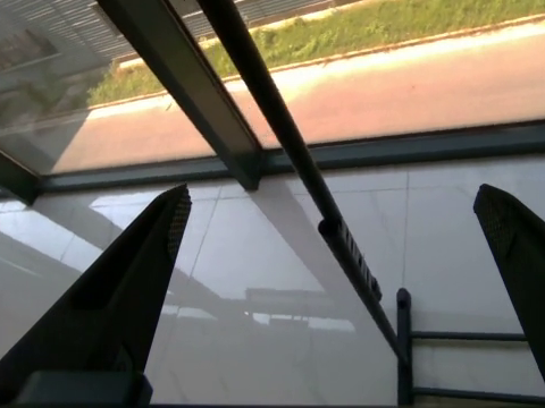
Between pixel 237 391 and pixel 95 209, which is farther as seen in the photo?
pixel 95 209

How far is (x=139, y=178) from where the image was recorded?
1.50 metres

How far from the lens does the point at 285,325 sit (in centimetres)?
98.7

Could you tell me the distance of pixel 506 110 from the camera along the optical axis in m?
1.00

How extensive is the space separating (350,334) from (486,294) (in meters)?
0.34

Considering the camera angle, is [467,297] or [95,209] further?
[95,209]

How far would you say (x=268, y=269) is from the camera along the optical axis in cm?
108.3

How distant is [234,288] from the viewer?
1093mm

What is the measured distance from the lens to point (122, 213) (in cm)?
144.8

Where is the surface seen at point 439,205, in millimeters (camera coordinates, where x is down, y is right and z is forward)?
(4, 456, 976)

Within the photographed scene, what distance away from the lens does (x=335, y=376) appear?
35.07 inches

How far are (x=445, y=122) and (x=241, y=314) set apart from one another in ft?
2.70

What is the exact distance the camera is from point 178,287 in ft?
3.83

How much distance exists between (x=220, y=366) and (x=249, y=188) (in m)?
0.54

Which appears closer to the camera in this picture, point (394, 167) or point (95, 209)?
point (394, 167)

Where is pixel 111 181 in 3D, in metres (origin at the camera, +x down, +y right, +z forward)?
(-0.090, -0.647, 1.557)

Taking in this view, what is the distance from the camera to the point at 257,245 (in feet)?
3.72

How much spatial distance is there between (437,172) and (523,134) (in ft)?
0.82

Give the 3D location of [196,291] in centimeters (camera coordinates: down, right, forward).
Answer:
(26.4, -22.3, 113.1)

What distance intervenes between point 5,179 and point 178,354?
1.21 metres

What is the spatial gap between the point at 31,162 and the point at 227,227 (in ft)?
3.75
